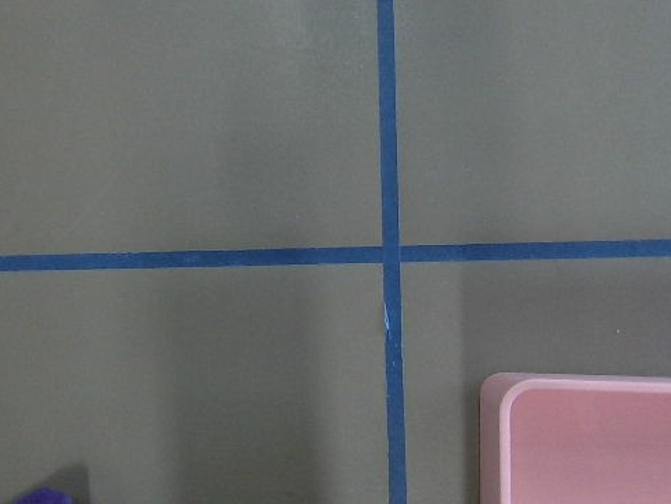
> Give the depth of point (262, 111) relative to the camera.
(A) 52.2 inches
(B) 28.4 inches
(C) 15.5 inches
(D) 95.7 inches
(C) 15.5 inches
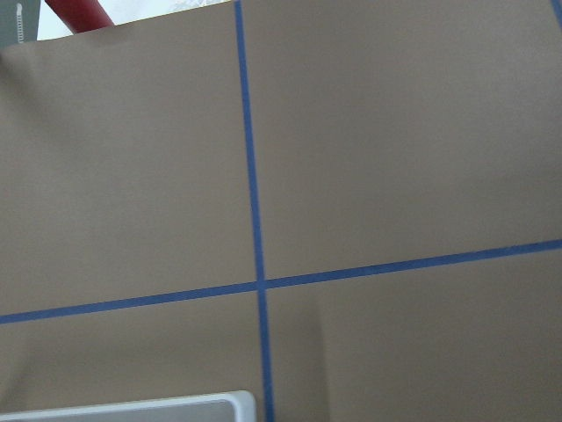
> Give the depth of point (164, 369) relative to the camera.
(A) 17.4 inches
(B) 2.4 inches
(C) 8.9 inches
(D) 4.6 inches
(A) 17.4 inches
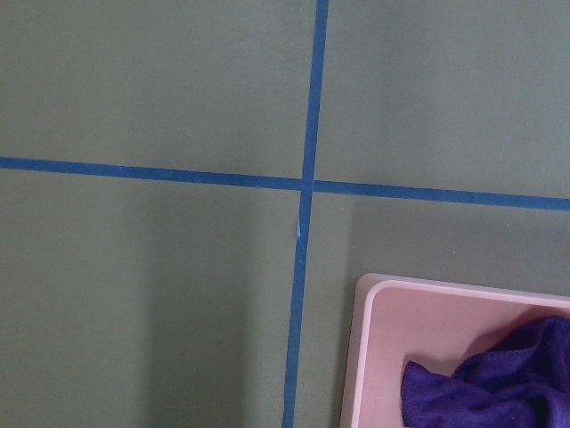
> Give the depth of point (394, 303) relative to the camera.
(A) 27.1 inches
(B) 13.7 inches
(B) 13.7 inches
